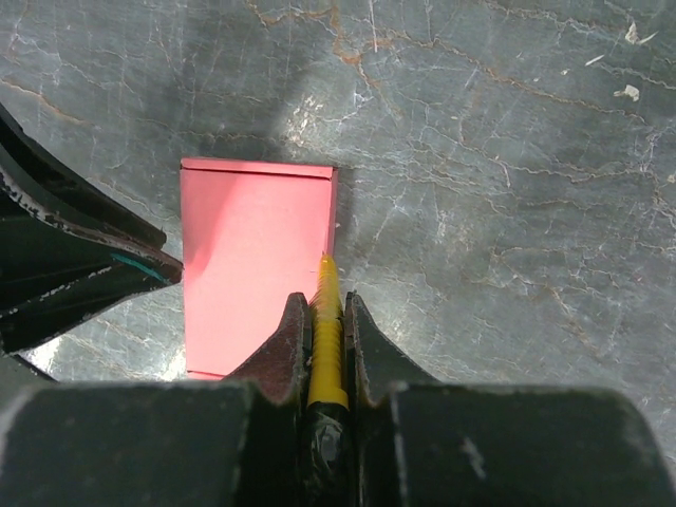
Question: How far is the spot at pixel (439, 71) from where the picture was taken? In centimetres, please.
Answer: 20.5

Question: Find the depth of the spot at pixel (19, 189). In centimetres, please.
Answer: 12.5

Question: Camera distance of the spot at pixel (628, 245)? In centimetres, please.
Answer: 20.8

Question: How far back from the lens is the spot at pixel (221, 102)? In centimetres, please.
Answer: 23.0

